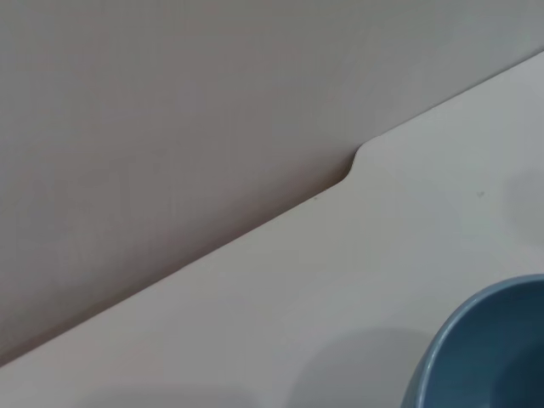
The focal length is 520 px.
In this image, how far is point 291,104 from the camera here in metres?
0.361

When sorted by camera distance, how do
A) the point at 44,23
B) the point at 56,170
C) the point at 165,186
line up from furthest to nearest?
the point at 165,186
the point at 56,170
the point at 44,23

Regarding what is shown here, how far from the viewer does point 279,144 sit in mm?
383

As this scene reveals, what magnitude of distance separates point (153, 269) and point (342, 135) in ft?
0.616

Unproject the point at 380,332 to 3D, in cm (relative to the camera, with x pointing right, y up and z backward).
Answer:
(7.3, -8.1, -33.1)

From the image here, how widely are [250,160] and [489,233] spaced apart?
0.192m

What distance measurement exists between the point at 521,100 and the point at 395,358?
0.345 m

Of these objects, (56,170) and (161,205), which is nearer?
(56,170)

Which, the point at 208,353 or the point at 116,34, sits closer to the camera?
the point at 116,34

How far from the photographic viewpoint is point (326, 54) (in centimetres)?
35.1

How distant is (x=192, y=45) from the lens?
0.899 ft

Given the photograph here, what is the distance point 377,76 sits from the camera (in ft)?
1.348

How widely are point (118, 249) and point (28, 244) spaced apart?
0.062 meters

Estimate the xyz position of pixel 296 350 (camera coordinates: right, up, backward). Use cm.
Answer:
(1.8, -8.8, -31.7)

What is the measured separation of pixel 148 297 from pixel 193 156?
96mm

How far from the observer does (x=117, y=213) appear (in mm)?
318

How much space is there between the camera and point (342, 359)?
0.316 m

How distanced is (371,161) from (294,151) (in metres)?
0.085

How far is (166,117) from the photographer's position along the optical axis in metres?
0.294

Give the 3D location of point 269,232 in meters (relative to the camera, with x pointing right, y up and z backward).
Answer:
(0.002, -0.020, -0.384)

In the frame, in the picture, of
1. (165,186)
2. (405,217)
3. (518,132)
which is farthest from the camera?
(518,132)

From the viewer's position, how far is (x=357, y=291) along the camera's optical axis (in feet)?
1.156

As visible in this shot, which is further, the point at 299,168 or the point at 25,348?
the point at 299,168
